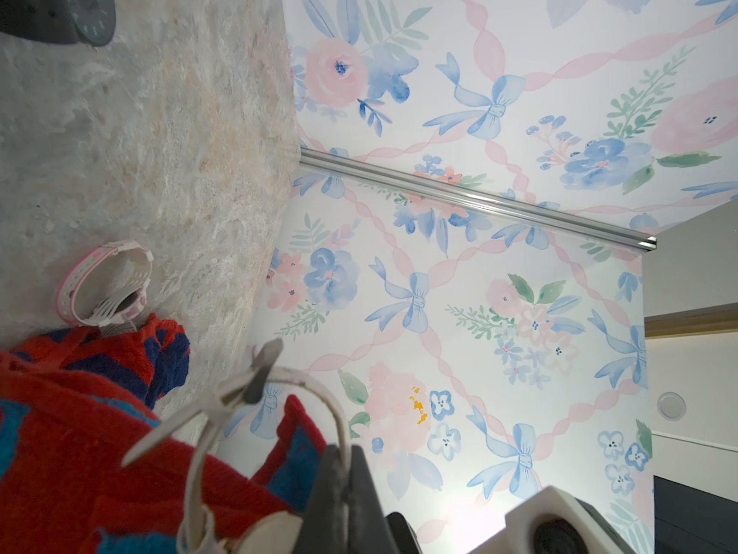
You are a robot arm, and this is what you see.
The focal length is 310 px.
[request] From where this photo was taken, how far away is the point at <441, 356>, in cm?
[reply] 74.4 cm
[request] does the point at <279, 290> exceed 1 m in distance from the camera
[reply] nope
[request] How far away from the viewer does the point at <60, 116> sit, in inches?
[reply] 6.4 in
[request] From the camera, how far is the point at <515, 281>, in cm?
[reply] 81.0 cm
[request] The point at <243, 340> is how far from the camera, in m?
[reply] 0.595 m
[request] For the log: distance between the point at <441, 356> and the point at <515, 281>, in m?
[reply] 0.264 m
